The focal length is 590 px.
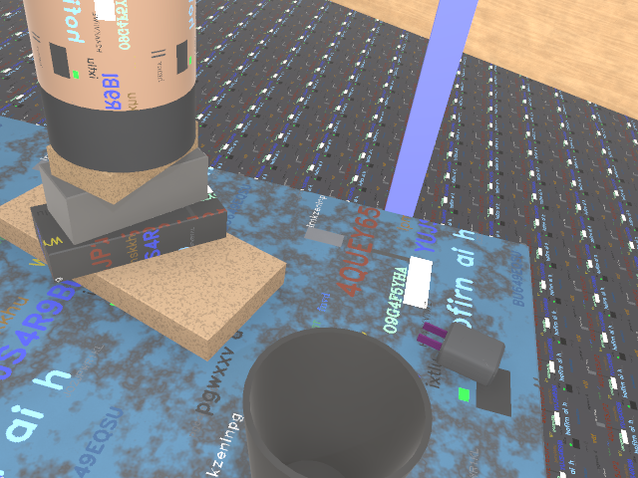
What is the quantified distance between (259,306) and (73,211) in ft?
0.454

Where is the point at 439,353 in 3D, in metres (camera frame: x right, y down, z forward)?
(0.081, 0.077, 0.397)

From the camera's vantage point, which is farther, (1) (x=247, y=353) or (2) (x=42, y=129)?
(2) (x=42, y=129)

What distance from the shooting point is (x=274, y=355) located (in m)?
0.270

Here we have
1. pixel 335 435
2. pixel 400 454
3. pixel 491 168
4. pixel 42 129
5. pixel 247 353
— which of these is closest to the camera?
pixel 400 454

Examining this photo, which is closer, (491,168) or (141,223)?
(141,223)

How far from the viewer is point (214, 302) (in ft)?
1.278

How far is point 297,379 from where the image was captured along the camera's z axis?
293 millimetres

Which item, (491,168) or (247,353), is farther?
(491,168)

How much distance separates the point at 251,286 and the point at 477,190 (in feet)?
5.727

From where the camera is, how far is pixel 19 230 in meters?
0.419

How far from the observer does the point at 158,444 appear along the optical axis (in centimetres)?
33.3

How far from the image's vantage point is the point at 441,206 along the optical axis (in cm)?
193.5

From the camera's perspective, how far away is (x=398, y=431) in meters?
0.279

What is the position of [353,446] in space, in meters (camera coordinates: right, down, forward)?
(0.018, 0.111, 0.315)

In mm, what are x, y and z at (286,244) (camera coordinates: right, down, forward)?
(-26, 4, 477)

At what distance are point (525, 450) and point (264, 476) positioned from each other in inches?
7.62

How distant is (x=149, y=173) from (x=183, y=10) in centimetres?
10.7

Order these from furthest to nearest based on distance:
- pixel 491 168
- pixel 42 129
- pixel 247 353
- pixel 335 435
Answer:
pixel 491 168 → pixel 42 129 → pixel 247 353 → pixel 335 435

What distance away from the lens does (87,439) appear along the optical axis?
0.329 meters

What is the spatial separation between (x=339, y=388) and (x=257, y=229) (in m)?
0.212

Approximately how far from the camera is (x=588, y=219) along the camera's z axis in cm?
199.4

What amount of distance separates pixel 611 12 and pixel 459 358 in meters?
2.632
